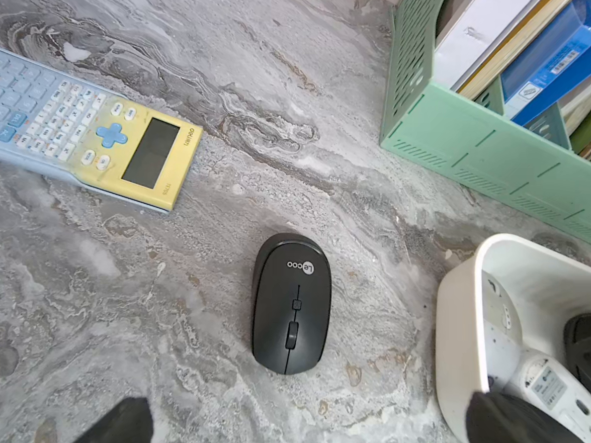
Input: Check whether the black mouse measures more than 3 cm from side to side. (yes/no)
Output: yes
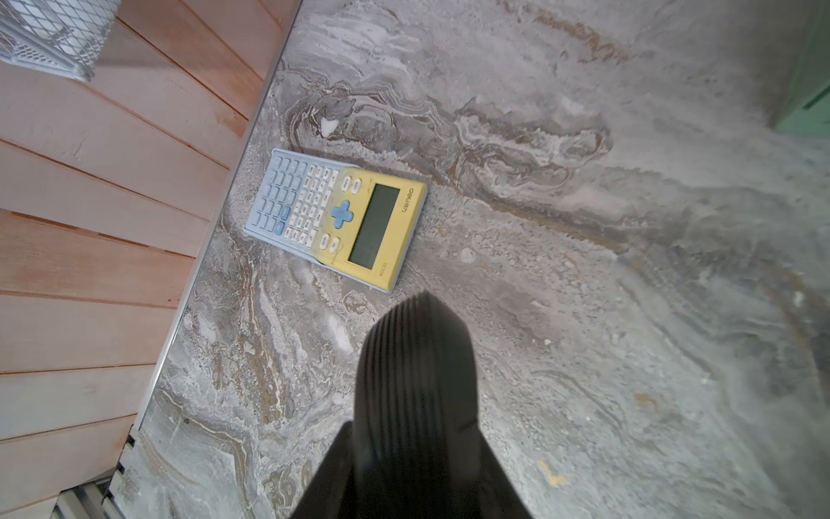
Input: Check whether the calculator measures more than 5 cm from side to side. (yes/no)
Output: yes
